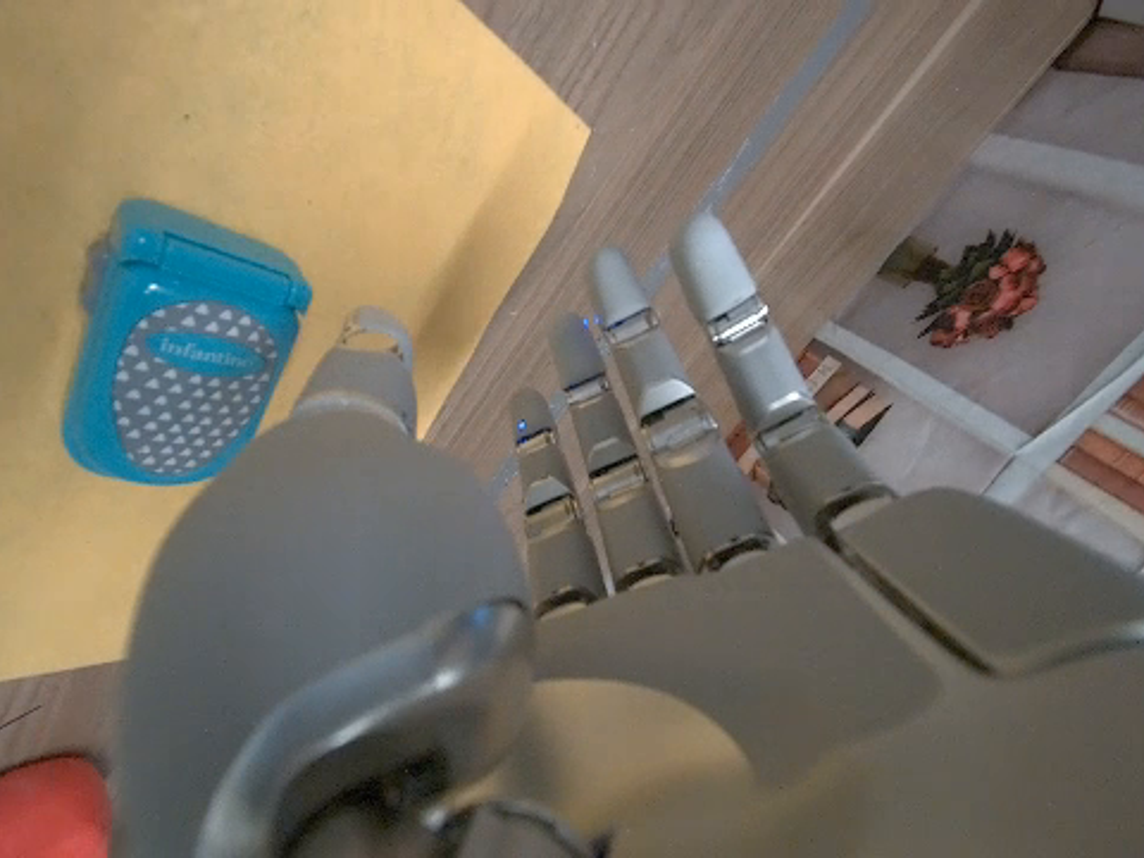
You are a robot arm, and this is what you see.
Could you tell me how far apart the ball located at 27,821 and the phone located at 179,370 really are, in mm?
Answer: Around 231mm.
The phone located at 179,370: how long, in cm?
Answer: Around 8.1cm.
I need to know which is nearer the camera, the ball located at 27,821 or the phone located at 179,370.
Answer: The phone.
